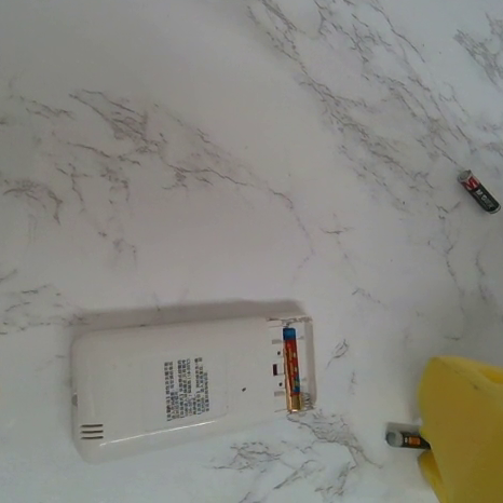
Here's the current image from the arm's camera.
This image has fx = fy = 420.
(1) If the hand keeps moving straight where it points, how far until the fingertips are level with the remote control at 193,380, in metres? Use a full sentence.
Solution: The forward distance from the fingertips along the approach axis to the remote control at 193,380 is 0.067m.
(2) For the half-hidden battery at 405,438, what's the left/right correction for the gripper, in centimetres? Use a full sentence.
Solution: The off-center distance of the half-hidden battery at 405,438 from the gripper centerline is 12.1cm to the right.
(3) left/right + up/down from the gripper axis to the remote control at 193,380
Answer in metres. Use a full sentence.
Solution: Aligning the claw with the remote control at 193,380 in the end effector's frame takes 0.007m to the left and 0.075m down.
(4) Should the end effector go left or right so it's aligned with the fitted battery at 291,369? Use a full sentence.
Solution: The fitted battery at 291,369 is positioned to the gripper's right.
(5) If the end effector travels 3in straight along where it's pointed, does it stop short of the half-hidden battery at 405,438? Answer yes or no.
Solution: yes
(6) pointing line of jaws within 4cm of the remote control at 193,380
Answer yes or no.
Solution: no
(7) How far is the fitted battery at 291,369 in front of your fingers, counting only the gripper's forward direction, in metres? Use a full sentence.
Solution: Along the gripper's pointing direction, the fitted battery at 291,369 lies ahead of the fingertips by 0.090m.
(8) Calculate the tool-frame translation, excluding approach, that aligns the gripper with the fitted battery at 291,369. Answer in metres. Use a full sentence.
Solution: In the gripper frame, pointing the fingers straight at the fitted battery at 291,369 calls for a shift of 0.043m to the right and 0.092m down.
